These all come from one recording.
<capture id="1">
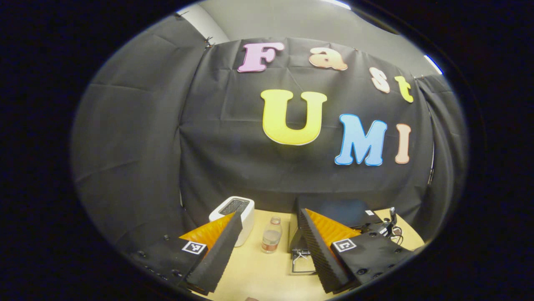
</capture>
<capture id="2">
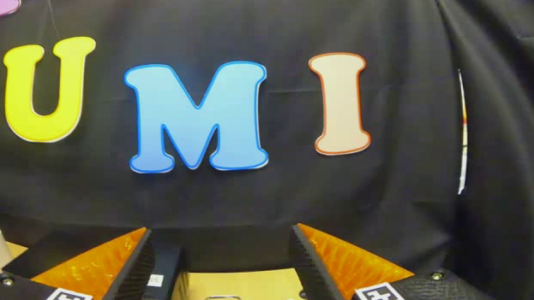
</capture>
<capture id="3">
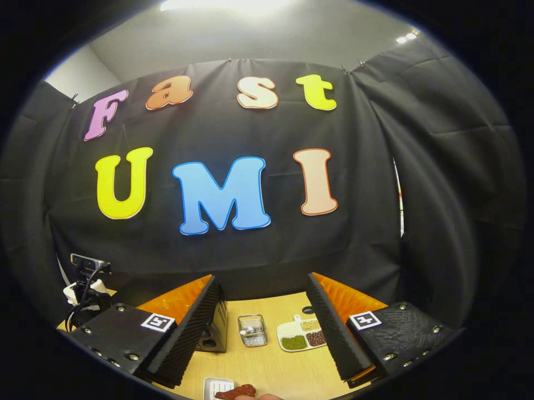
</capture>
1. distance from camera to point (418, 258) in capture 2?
approximately 69.0 cm
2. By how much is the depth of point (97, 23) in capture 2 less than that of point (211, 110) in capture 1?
16.4 cm
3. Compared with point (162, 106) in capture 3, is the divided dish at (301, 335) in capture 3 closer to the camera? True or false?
true
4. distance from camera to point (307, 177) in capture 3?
approximately 63.4 cm
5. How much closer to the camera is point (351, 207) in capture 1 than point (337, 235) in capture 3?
18.3 cm
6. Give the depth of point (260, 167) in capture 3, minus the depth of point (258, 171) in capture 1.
-9.5 cm
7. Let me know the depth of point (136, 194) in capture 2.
approximately 60.3 cm
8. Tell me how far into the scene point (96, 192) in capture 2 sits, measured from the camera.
approximately 58.4 cm
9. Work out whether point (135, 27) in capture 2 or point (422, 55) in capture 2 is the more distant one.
point (422, 55) in capture 2
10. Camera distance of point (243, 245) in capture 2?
approximately 66.2 cm
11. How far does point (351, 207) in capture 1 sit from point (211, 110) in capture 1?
approximately 91.1 cm
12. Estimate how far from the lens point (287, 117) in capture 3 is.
approximately 63.5 cm
